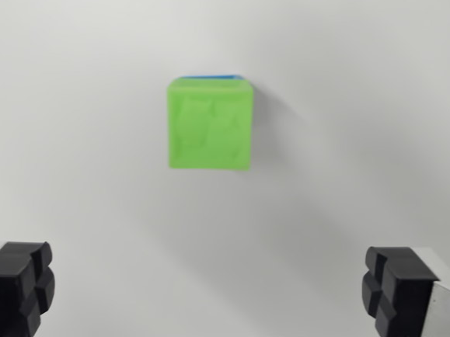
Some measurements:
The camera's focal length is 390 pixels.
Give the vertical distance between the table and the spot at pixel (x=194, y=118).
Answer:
The spot at pixel (x=194, y=118) is 10.2 centimetres above the table.
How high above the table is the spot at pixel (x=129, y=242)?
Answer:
Measured up from the table, the spot at pixel (x=129, y=242) is at 0.0 centimetres.
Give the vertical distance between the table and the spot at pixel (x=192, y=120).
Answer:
Measured up from the table, the spot at pixel (x=192, y=120) is at 10.3 centimetres.
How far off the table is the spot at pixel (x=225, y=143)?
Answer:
The spot at pixel (x=225, y=143) is 10.3 centimetres above the table.
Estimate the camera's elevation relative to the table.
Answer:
The camera is 35.0 centimetres above the table.
